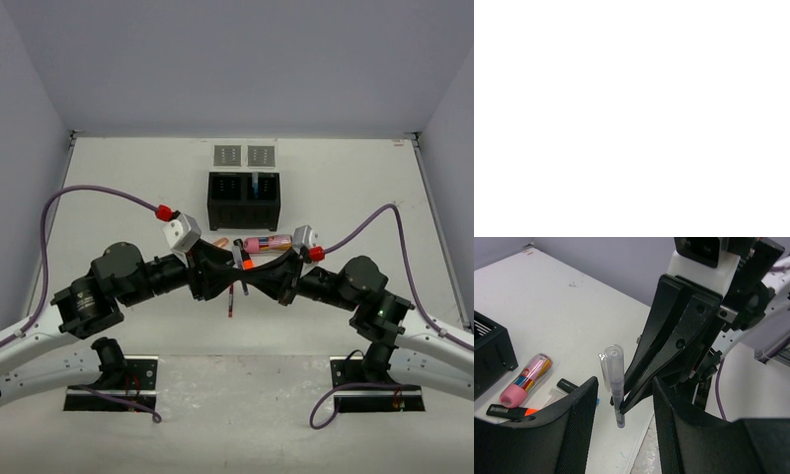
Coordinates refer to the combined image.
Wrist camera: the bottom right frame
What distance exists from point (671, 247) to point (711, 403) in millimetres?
503

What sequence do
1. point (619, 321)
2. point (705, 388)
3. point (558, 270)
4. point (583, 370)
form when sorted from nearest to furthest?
point (583, 370) → point (705, 388) → point (619, 321) → point (558, 270)

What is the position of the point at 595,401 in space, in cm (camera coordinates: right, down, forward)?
(-2.5, 3.2, 13.9)

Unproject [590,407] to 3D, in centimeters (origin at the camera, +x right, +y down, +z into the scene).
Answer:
(-2.6, 3.3, 12.5)

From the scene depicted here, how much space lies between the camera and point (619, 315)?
68.8 cm

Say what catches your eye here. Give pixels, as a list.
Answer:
- thin clear-capped purple pen (614, 385)

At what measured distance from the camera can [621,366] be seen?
0.422 feet

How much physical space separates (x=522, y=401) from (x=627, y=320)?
0.403 m

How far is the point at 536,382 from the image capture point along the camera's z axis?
17.53 inches

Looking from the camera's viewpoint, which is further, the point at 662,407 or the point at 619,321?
the point at 619,321

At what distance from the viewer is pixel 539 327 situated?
0.567 metres

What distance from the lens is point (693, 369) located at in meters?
0.219

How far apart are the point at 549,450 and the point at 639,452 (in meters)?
0.408

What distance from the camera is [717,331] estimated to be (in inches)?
7.42

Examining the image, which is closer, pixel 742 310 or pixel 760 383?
pixel 742 310

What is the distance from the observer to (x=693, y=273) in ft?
0.579

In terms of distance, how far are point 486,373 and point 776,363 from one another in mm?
921

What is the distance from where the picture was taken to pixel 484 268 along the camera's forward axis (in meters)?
0.655
